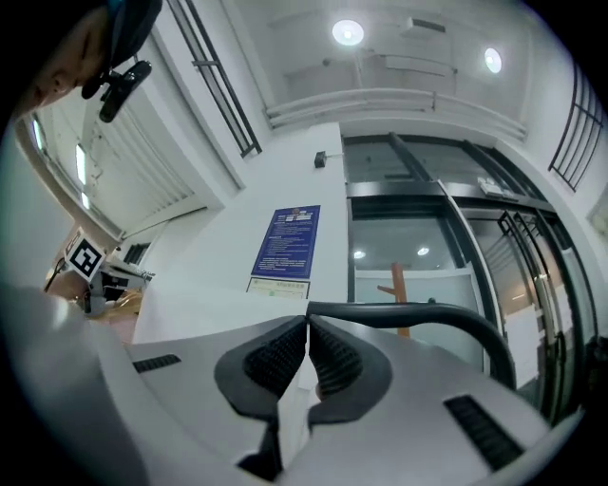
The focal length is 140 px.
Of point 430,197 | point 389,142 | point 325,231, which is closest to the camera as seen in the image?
point 325,231

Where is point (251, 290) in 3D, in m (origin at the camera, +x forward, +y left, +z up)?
(0.620, 0.263, -0.212)

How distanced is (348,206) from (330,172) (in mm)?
303

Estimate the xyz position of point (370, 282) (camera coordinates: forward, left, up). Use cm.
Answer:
(87.4, -39.7, -24.3)

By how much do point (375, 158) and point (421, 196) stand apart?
1241mm

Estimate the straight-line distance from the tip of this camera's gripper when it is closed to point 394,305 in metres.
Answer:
0.095

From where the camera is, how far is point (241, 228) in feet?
3.020

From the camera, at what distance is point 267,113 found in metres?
2.254

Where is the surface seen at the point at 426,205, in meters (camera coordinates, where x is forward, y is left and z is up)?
(1.060, -1.056, 0.355)

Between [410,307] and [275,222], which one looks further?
[275,222]

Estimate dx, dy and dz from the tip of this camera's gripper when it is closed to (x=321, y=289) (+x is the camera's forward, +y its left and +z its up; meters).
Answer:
(0.446, -0.058, -0.122)

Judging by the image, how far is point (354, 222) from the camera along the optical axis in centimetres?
123.3

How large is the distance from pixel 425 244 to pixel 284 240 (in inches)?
41.79

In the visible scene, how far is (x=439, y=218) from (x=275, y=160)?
1.811 metres

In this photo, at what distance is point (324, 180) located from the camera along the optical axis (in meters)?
0.985

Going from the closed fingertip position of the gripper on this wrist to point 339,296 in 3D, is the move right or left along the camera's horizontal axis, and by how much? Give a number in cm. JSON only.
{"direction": "right", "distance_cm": 12.5}

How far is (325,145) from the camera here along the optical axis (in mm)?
1425

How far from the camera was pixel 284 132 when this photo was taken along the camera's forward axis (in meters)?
2.502

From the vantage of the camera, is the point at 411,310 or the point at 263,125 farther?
the point at 263,125

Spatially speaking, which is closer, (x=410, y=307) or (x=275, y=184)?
(x=410, y=307)

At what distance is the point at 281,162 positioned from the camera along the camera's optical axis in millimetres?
1437

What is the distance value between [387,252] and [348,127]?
2.510m

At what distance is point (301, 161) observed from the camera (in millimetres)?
1296

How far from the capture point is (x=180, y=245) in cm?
108.6

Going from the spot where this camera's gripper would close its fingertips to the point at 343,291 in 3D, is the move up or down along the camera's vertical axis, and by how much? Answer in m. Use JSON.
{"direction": "down", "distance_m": 0.128}

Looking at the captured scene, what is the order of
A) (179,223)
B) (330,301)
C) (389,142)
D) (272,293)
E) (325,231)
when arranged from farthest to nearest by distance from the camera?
1. (389,142)
2. (179,223)
3. (325,231)
4. (272,293)
5. (330,301)

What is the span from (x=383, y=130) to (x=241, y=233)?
2.987 m
